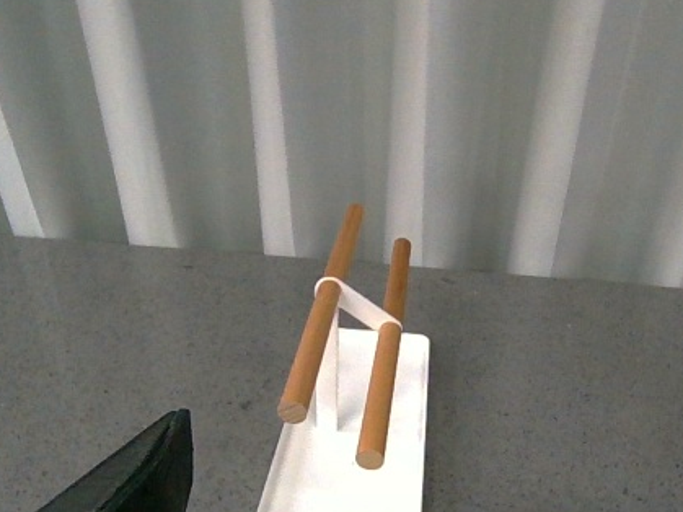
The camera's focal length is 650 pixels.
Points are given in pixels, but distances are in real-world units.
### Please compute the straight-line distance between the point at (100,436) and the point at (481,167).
0.443 m.

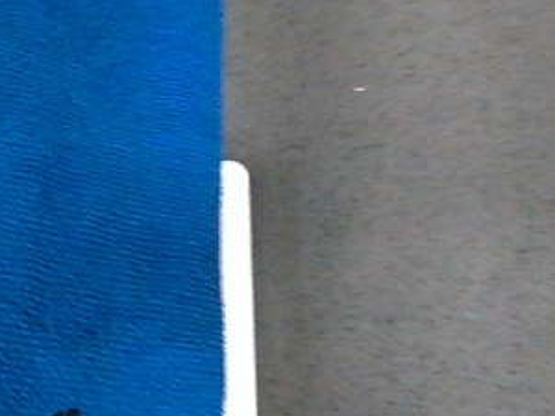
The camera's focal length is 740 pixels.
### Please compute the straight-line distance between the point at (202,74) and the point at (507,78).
0.227 m.

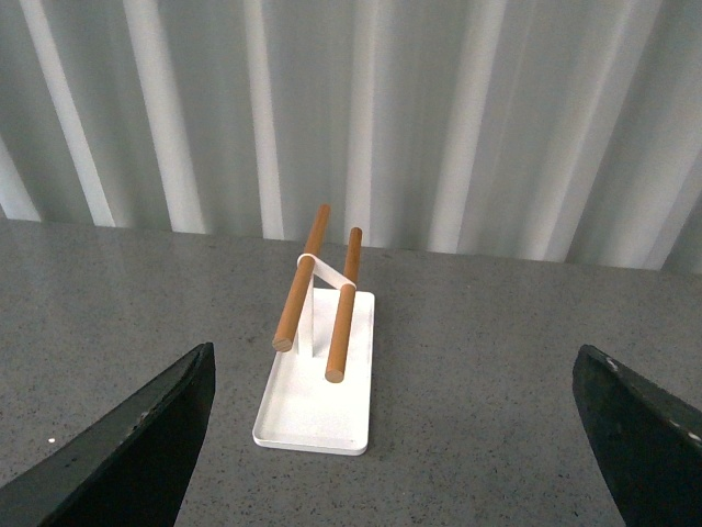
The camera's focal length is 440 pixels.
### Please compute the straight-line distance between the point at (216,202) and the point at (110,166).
0.171 m.

